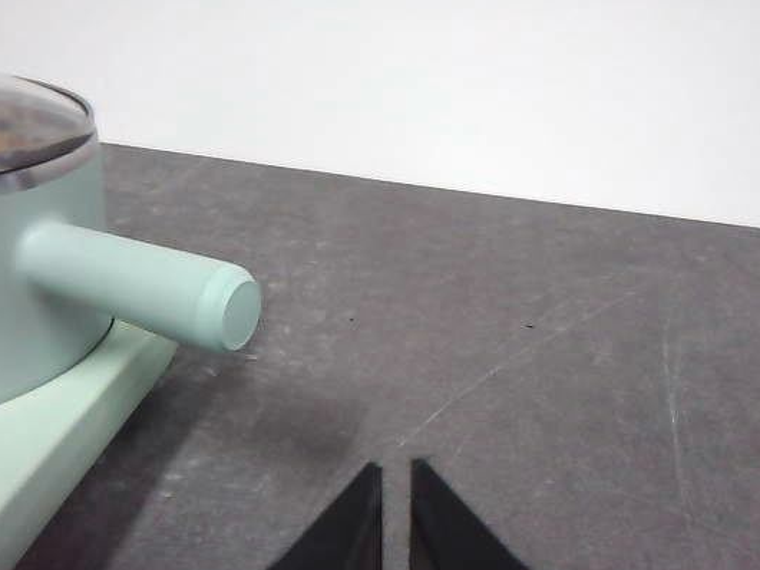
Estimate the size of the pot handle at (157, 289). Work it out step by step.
True span: about 8.8 cm
Endpoints: (17, 252), (259, 317)
Span in pixels = sqrt((259 - 17)^2 + (317 - 252)^2) = 251 px
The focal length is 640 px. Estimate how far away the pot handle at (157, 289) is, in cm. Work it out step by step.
Distance from the camera = focal length * true span / span in pixels = 640 * 8.8 / 251 = 22.4 cm
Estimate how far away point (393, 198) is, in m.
0.677
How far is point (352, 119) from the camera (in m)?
0.698
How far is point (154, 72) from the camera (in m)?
0.699
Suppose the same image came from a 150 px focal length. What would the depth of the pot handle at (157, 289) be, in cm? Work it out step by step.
Distance from the camera = focal length * true span / span in pixels = 150 * 8.8 / 251 = 5.3 cm
